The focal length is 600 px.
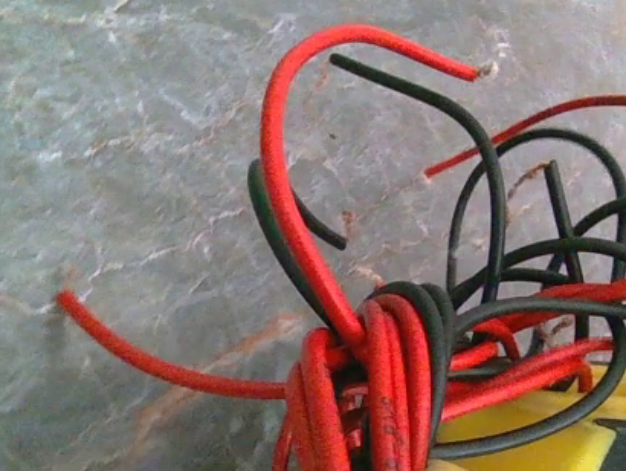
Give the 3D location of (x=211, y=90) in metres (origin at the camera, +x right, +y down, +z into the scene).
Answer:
(-0.027, -0.038, 0.167)

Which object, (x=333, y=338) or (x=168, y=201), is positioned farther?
(x=168, y=201)

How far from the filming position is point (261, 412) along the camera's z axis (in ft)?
0.488

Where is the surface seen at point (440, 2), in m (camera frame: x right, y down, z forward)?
(0.059, -0.106, 0.277)

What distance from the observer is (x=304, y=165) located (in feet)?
0.605

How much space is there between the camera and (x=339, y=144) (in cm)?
19.8

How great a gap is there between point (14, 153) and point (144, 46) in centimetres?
4.6

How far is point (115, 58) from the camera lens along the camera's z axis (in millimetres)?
150

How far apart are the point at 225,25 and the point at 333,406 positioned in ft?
0.442

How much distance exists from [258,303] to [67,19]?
0.079m

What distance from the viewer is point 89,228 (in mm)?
133

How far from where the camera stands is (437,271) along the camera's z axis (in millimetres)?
218

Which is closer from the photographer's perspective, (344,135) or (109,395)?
(109,395)

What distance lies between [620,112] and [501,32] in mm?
188

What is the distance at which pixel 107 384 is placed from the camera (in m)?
0.125

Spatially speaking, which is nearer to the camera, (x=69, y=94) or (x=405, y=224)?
(x=69, y=94)

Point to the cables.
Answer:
(383, 370)

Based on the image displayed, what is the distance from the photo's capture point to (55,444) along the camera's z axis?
0.379 feet
